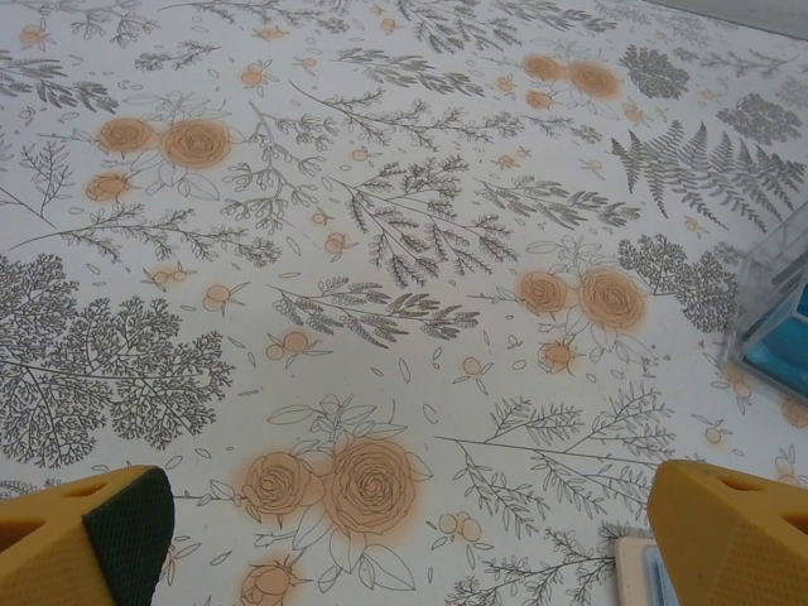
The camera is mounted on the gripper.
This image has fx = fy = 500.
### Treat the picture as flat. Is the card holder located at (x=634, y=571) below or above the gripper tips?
below

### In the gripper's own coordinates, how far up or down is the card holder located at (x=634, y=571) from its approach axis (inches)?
down by 5.2 inches

